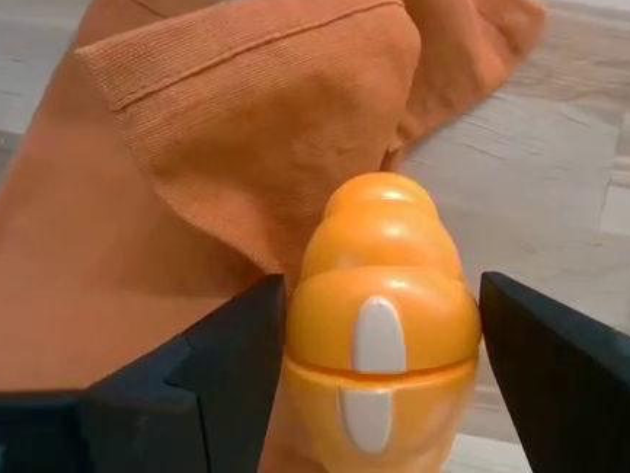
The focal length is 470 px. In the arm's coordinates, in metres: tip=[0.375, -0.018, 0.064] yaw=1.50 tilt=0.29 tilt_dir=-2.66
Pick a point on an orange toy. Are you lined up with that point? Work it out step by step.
Orange toy: at (381, 318)
Going straight down, the gripper lands at: (390, 291)
Offset right in the image ~ 0.000 m
Offset up in the image ~ 0.001 m
Image right, in the arm's axes = (cos(yaw), sin(yaw)) = (cos(1.50), sin(1.50)) = (0.071, 0.997)
Image up, in the arm's axes = (-sin(yaw), cos(yaw)) = (-0.997, 0.071)
Move = offset right * image right + offset up * image up = 0.000 * (0.071, 0.997) + 0.001 * (-0.997, 0.071) = (-0.001, 0.000) m
New position = tip + move = (0.375, -0.018) + (-0.001, 0.000) = (0.374, -0.018) m
Length of the move = sqrt((-0.001)**2 + 0.000**2) = 0.001 m
Lined up (within 0.02 m)? 0.001 < 0.02, so yes
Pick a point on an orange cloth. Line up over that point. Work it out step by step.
Orange cloth: at (268, 93)
Going straight down, the gripper lands at: (390, 291)
Offset right in the image ~ -0.032 m
Offset up in the image ~ 0.047 m
Image right, in the arm's axes = (cos(yaw), sin(yaw)) = (cos(1.50), sin(1.50)) = (0.071, 0.997)
Image up, in the arm's axes = (-sin(yaw), cos(yaw)) = (-0.997, 0.071)
Move = offset right * image right + offset up * image up = -0.032 * (0.071, 0.997) + 0.047 * (-0.997, 0.071) = (-0.049, -0.029) m
New position = tip + move = (0.375, -0.018) + (-0.049, -0.029) = (0.326, -0.047) m
Length of the move = sqrt((-0.049)**2 + (-0.029)**2) = 0.057 m
Lined up before the move (within 0.02 m)? 0.057 >= 0.02, so no
